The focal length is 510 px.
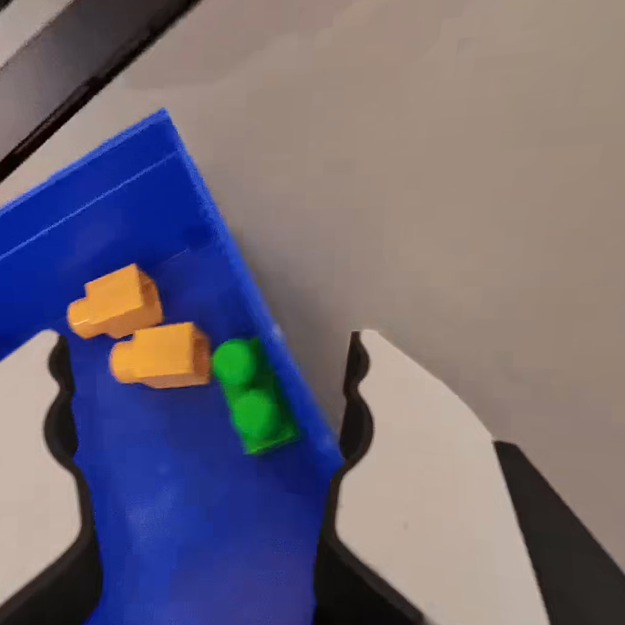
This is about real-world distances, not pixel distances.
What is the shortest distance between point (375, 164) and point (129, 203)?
16.0 centimetres

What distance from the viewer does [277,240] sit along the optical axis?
343 mm

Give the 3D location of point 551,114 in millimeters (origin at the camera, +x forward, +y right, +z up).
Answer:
(344, 133, 113)

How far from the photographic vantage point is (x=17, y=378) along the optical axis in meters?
0.093

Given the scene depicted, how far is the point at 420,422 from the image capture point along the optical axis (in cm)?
9.7

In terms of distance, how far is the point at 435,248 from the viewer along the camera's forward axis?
0.324m

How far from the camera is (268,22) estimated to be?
1.353 feet

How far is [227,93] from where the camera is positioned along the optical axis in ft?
1.297

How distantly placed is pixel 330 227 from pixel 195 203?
8.7 centimetres

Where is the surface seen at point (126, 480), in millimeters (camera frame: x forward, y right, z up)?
(296, -118, -107)

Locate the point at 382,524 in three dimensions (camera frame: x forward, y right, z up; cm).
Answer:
(7.4, 1.0, -3.1)

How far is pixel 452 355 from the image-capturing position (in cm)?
30.0

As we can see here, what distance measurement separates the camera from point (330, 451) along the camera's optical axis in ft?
0.630

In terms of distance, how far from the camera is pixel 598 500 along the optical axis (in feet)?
0.867
